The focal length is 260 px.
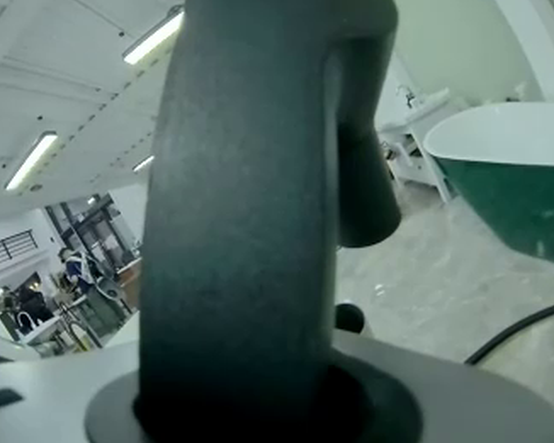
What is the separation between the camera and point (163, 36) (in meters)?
1.782

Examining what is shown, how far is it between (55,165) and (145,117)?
64.96 inches

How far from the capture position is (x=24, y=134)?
81.75 inches

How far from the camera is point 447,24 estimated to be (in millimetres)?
1365

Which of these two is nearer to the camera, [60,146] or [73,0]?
[73,0]

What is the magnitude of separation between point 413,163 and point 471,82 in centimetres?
83.7

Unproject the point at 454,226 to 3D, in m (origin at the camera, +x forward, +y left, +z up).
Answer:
(1.596, -1.225, -0.059)

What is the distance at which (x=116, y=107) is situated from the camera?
2.924 metres

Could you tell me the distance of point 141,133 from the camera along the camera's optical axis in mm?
4181

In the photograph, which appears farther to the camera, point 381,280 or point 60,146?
point 60,146

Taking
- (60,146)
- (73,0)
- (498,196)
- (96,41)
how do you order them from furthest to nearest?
(60,146) > (96,41) > (73,0) > (498,196)

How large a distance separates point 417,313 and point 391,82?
92.32 inches

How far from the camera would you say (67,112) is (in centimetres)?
230.9

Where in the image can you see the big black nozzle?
(260,179)

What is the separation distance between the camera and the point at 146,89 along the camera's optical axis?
298.3 centimetres

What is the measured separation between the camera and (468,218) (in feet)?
5.120

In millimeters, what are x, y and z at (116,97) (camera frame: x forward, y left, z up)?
(2713, 2080, 1572)

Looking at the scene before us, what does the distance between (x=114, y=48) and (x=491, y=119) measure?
3209mm
